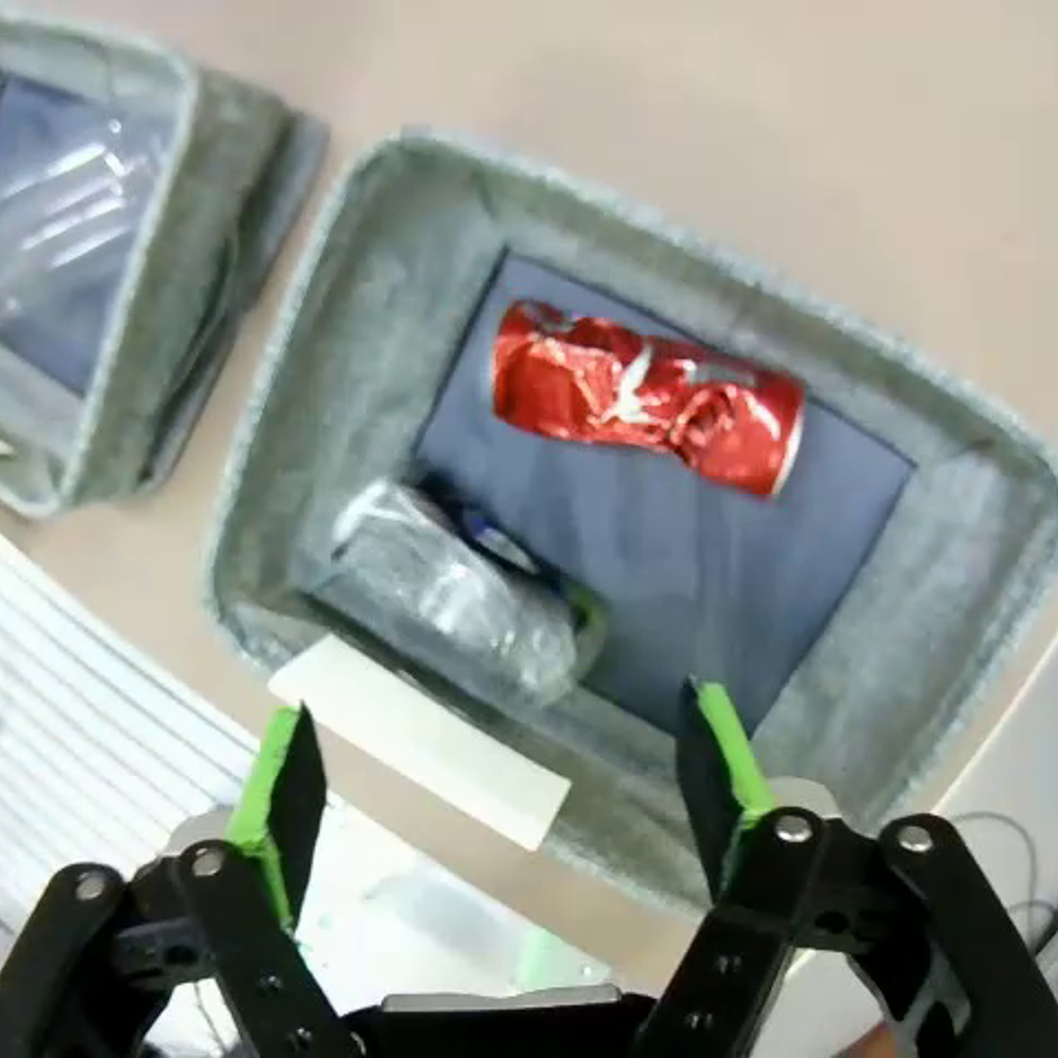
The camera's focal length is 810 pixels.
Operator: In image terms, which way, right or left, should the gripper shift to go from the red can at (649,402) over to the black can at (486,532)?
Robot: left
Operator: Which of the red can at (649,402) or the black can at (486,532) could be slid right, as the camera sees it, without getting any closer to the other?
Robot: the red can
